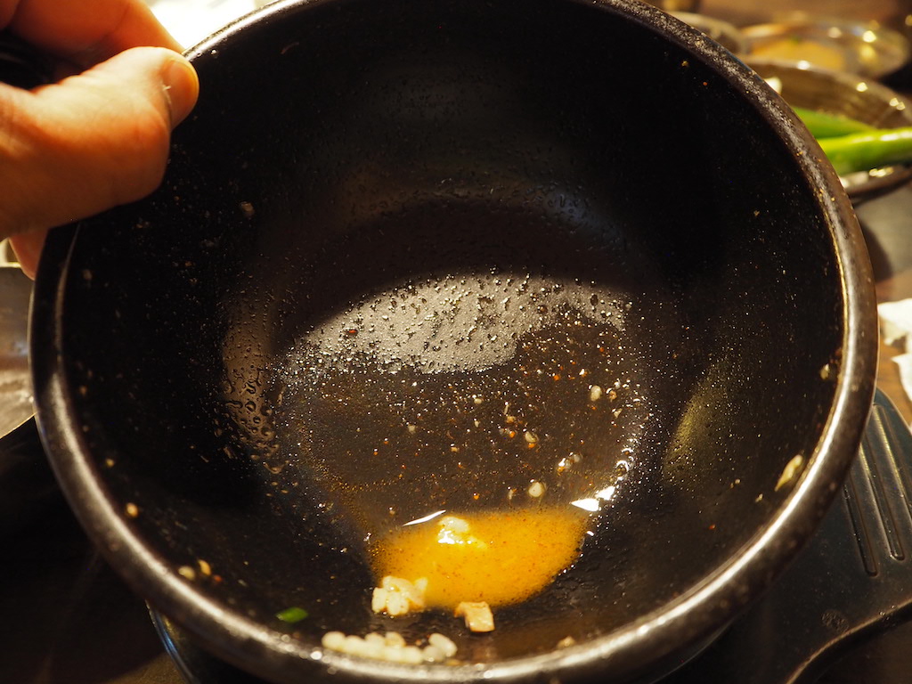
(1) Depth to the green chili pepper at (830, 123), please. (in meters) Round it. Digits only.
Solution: 0.32
